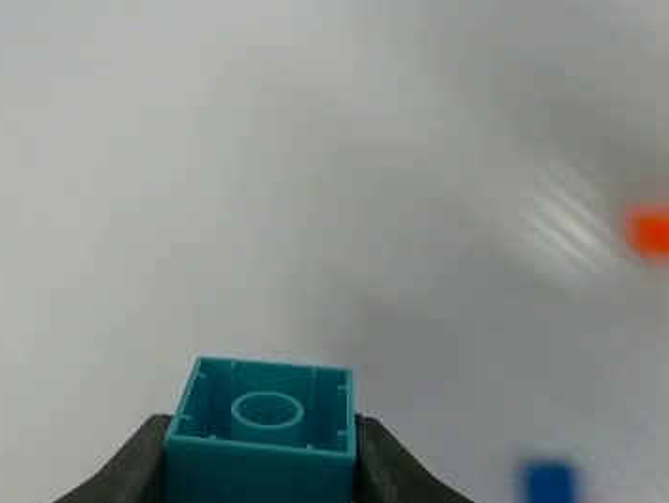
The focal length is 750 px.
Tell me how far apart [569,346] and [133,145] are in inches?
6.25

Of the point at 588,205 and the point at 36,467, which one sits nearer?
the point at 588,205

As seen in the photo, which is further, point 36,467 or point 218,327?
point 36,467

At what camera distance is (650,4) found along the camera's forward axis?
0.204 meters

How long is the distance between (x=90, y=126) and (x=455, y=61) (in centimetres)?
13.1

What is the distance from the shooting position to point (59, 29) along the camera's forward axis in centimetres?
27.1

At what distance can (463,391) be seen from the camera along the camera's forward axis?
0.739ft

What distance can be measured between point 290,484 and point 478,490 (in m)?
0.121

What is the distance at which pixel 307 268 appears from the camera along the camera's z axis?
0.792 ft

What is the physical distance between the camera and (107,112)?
0.873 ft

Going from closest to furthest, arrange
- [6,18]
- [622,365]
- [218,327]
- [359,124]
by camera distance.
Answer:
[622,365] → [359,124] → [218,327] → [6,18]

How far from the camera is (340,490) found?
0.397 ft

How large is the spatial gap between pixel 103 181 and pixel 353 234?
0.319 ft

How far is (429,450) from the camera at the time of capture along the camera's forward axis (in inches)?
9.04

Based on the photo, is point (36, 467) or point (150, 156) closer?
point (150, 156)

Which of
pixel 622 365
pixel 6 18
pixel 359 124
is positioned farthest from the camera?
pixel 6 18

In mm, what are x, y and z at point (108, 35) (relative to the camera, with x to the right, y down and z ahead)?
(-79, -75, 264)

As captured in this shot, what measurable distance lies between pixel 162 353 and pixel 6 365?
0.253 feet

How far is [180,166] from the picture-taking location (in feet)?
0.841

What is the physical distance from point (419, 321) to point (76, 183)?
13.7 centimetres

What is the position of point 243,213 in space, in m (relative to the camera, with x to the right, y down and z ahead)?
(-0.030, -0.012, 0.249)

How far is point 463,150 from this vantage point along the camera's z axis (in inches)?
8.74

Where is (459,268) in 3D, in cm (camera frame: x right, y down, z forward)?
(3.6, 0.5, 22.4)
